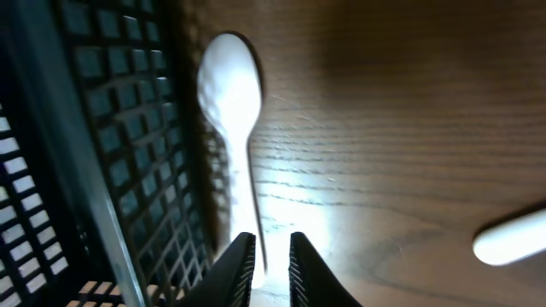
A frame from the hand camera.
From the lens, point (310, 211) is about 16.7 centimetres away.
Between point (205, 95) and point (235, 214), the object deeper in the scene is point (235, 214).
In camera coordinates, point (170, 258) has a depth of 13.0 centimetres.
Point (155, 283) lies at roughly 11.5 centimetres from the camera.
Point (25, 187) has a depth from the camera of 16.8 centimetres.
